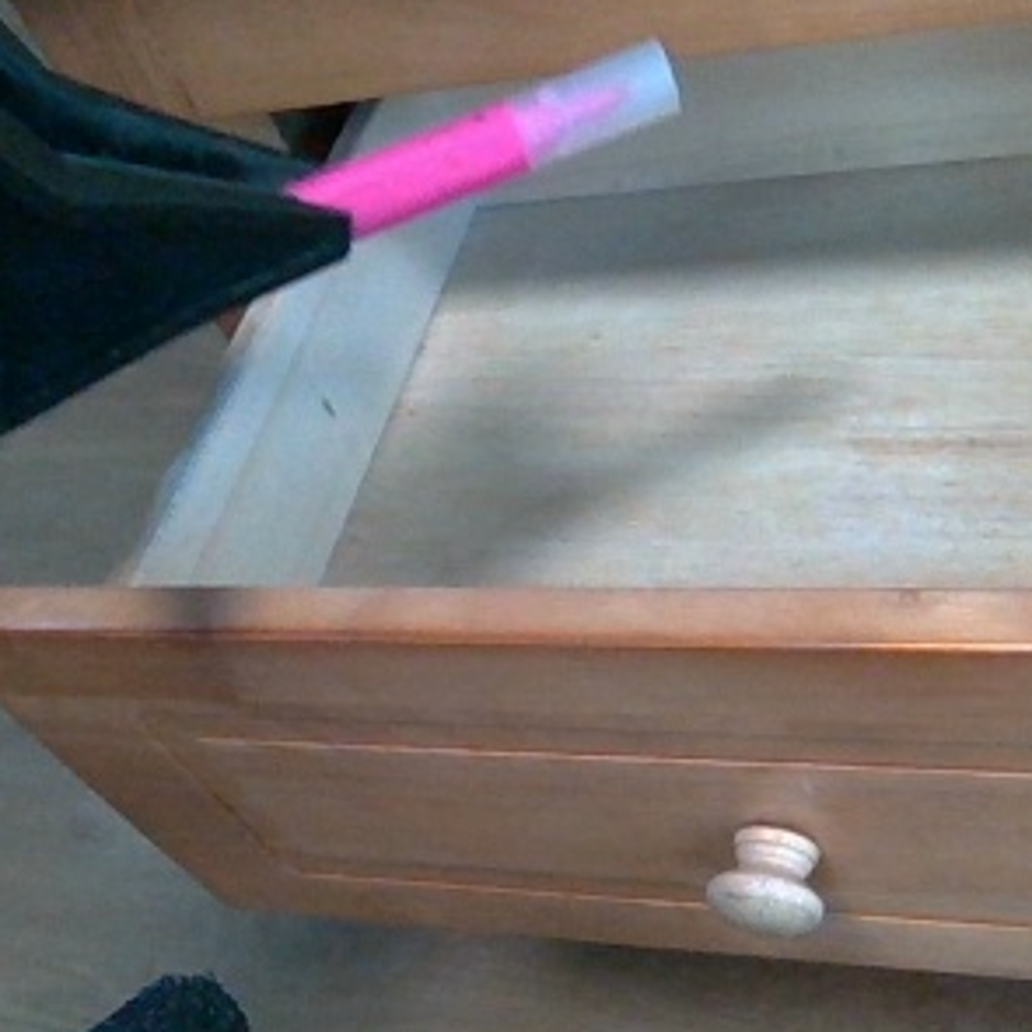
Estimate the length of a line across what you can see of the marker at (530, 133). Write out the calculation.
True span ≈ 8.1 cm
Edges: (329, 211), (675, 77)
Span in the image = √((675 - 329)² + (211 - 77)²) = 371 px
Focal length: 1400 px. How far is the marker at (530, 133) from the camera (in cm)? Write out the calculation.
Depth = focal length × true span / span in the image = 1400 × 8.1 / 371 = 30.6 cm
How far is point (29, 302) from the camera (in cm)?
24.4
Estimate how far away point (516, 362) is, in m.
0.481
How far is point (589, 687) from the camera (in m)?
0.277
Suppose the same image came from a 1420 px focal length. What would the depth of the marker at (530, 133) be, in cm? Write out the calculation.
Depth = focal length × true span / span in the image = 1420 × 8.1 / 371 = 31.0 cm
